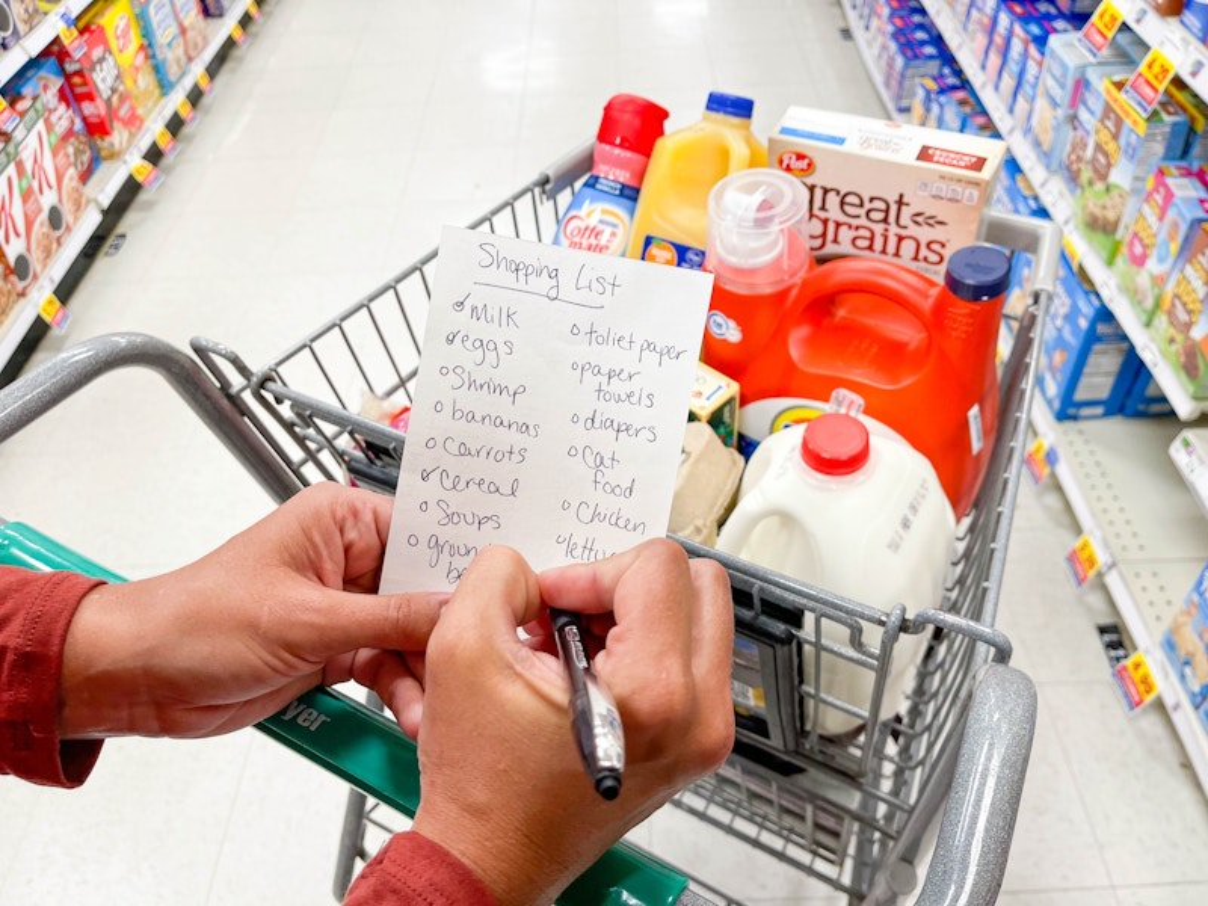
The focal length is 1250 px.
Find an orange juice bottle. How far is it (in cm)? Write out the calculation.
Location: (692, 181)
Edges: (647, 260), (740, 97)
Apparent span = sqrt((740 - 647)^2 + (260 - 97)^2) = 188 px
Real span ≈ 16.2 cm
Depth = focal length * real span / apparent span = 1250 * 16.2 / 188 = 107.7 cm
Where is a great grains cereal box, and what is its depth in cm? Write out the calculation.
Location: (888, 186)
Edges: (770, 153), (982, 210)
Apparent span = sqrt((982 - 770)^2 + (210 - 153)^2) = 220 px
Real span ≈ 18.2 cm
Depth = focal length * real span / apparent span = 1250 * 18.2 / 220 = 103.4 cm
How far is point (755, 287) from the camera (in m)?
0.98
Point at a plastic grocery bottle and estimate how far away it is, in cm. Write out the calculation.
Location: (847, 542)
Edges: (820, 416), (887, 714)
Apparent span = sqrt((887 - 820)^2 + (714 - 416)^2) = 305 px
Real span ≈ 20.8 cm
Depth = focal length * real span / apparent span = 1250 * 20.8 / 305 = 85.2 cm
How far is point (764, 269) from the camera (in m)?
0.98
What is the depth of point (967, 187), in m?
1.00
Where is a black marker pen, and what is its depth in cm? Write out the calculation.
Location: (591, 710)
Edges: (562, 610), (615, 798)
Apparent span = sqrt((615 - 562)^2 + (798 - 610)^2) = 195 px
Real span ≈ 9.3 cm
Depth = focal length * real span / apparent span = 1250 * 9.3 / 195 = 59.6 cm
